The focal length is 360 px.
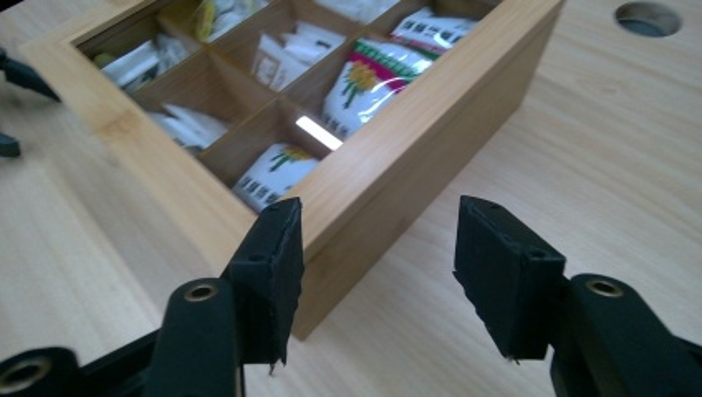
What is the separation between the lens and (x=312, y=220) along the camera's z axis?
14.1 centimetres

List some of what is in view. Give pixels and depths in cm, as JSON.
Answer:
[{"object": "wooden tea box", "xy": [414, 156], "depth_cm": 16.5}]

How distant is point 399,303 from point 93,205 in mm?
227

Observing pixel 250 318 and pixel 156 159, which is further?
pixel 156 159

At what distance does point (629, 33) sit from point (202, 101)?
342 mm

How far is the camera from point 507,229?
0.258ft

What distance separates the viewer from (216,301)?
6.2cm

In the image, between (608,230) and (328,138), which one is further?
(608,230)

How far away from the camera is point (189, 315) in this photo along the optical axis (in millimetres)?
59

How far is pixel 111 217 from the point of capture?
0.826 ft

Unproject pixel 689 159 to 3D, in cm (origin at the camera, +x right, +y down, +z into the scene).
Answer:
(22.1, -2.5, 23.3)

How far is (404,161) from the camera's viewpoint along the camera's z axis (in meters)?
0.160

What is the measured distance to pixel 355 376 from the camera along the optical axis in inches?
7.41

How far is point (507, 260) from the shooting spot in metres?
0.073

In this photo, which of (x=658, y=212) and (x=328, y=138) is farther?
(x=658, y=212)

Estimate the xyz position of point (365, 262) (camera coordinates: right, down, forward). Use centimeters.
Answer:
(0.8, 3.6, 20.1)

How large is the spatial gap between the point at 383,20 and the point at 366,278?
6.18 inches
